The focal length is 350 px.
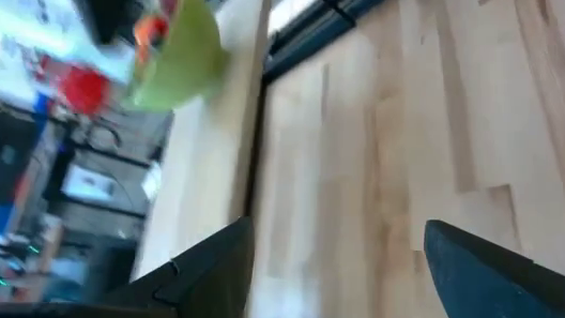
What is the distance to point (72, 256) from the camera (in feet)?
8.973

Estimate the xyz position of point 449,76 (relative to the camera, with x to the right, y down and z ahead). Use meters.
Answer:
(0.162, -0.080, 0.326)

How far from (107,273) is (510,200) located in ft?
8.925

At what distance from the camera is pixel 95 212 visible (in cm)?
313.3

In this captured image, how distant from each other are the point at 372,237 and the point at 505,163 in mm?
138

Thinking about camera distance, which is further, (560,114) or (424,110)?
(424,110)

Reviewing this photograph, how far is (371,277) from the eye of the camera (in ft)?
1.063

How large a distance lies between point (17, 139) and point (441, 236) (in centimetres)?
355.8

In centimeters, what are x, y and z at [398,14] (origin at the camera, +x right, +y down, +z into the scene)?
(13.9, -17.3, 41.0)

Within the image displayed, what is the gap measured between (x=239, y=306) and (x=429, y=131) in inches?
11.30

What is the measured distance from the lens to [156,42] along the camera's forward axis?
356 mm

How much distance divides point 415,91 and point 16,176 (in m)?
3.246

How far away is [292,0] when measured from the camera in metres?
0.613

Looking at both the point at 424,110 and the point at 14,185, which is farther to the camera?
the point at 14,185

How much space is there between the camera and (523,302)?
60 millimetres

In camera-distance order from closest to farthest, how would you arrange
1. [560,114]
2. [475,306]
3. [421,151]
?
[475,306] < [560,114] < [421,151]

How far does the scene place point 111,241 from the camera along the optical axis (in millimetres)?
2628

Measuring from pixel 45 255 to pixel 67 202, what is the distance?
54.1 cm

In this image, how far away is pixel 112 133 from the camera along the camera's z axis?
3621 mm

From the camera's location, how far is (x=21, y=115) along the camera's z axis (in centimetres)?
303.9

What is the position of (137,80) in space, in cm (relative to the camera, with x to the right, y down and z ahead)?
(-14.8, -8.0, 37.0)

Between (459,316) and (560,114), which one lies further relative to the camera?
(560,114)

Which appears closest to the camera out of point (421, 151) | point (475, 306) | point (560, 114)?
point (475, 306)
